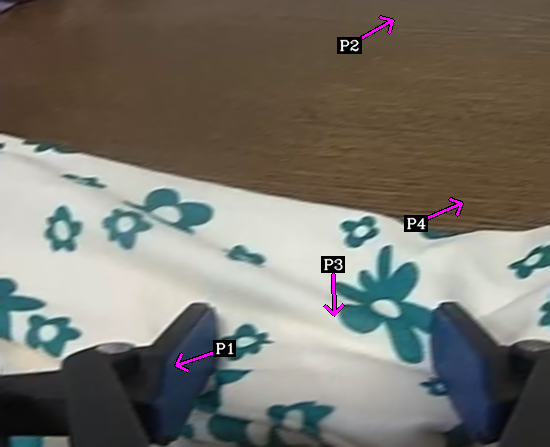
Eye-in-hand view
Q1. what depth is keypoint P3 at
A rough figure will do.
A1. 0.16 metres

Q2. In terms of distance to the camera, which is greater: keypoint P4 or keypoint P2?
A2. keypoint P2

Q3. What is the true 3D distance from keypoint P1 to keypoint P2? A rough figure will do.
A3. 0.29 metres

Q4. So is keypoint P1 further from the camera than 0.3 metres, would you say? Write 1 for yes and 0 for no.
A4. 0

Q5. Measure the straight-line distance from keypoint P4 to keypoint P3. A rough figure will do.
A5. 0.09 metres

